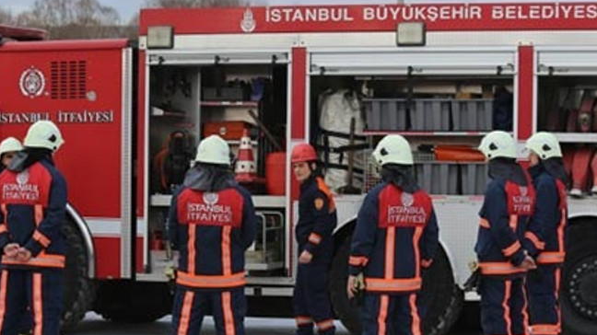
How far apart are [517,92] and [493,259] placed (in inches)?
94.6

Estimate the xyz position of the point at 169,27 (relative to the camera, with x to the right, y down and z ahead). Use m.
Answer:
(-1.17, -1.27, 13.90)

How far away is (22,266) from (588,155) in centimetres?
505

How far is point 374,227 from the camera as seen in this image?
10.3m

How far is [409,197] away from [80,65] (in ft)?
15.6

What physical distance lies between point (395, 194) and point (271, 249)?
11.1ft

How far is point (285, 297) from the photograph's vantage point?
47.4 feet

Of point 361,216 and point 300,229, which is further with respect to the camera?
point 300,229

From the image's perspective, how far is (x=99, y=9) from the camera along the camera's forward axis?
61042 millimetres

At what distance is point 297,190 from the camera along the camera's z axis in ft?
44.1

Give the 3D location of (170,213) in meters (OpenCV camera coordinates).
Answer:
(-0.88, 0.31, 10.53)

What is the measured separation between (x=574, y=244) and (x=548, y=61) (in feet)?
5.13

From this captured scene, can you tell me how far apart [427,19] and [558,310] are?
2892mm

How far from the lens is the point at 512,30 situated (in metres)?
13.2

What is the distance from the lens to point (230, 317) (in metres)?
10.2

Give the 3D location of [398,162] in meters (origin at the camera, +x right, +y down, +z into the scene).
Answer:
(0.67, -0.03, 10.40)

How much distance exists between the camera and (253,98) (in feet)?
46.1

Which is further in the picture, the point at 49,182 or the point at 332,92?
the point at 332,92

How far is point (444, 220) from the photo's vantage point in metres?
13.2

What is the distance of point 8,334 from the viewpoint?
10.7 meters
